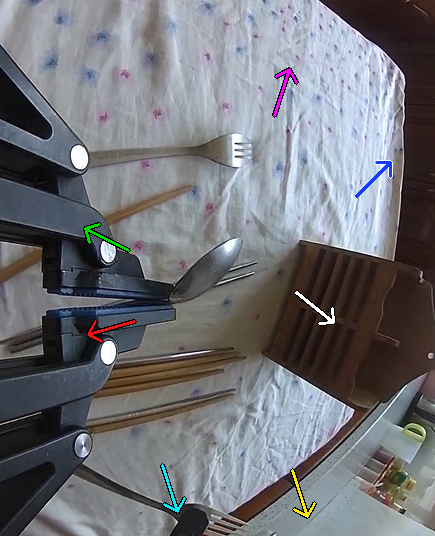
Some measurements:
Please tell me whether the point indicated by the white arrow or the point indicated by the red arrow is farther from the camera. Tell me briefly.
The point indicated by the white arrow is further away.
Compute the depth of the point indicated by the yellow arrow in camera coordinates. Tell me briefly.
About 0.573 meters from the camera.
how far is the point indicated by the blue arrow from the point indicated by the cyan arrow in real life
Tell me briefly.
I get 0.555 meters.
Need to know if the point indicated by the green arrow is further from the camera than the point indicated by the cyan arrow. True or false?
False.
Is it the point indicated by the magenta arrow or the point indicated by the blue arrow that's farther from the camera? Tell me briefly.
The point indicated by the blue arrow, by depth.
